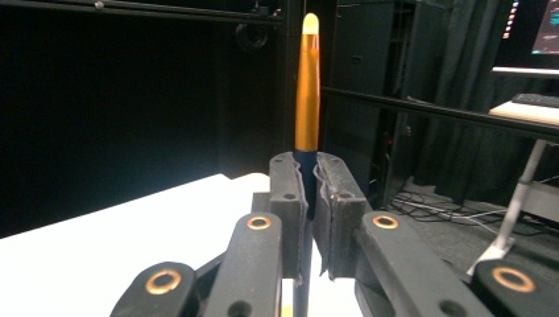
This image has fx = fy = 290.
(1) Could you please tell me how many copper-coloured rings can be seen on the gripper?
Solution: There are four copper-coloured rings on the gripper.
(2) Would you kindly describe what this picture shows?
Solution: A dark gripper holds a slim, upright orange-gold and dark-blue object in front of a white surface, with black curtains, loose cables and part of a desk in the background.
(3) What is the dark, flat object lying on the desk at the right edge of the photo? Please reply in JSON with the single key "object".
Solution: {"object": "keyboard"}
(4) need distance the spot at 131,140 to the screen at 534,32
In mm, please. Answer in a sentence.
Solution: The 3D distance between the spot at 131,140 and the screen at 534,32 comes to 1673 millimetres.
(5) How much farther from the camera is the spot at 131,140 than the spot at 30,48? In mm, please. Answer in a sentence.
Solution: The spot at 131,140 is more remote from the camera than the spot at 30,48 by 275 millimetres.
